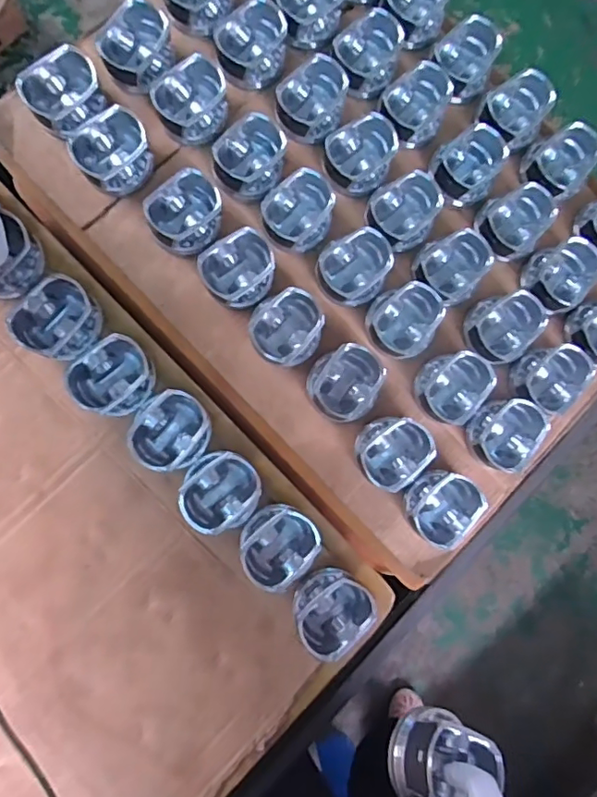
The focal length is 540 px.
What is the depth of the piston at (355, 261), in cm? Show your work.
Opposite edges: (327, 294), (384, 237)
Physical size ~ 8.7 cm
Size in pixels = sqrt((384 - 327)**2 + (294 - 237)**2) = 81 px
Distance = focal length * physical size / size in pixels = 540 * 8.7 / 81 = 58.0 cm
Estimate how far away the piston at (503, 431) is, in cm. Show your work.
Opposite edges: (532, 403), (483, 462)
Physical size ~ 8.3 cm
Size in pixels = sqrt((532 - 483)**2 + (462 - 403)**2) = 77 px
Distance = focal length * physical size / size in pixels = 540 * 8.3 / 77 = 58.2 cm
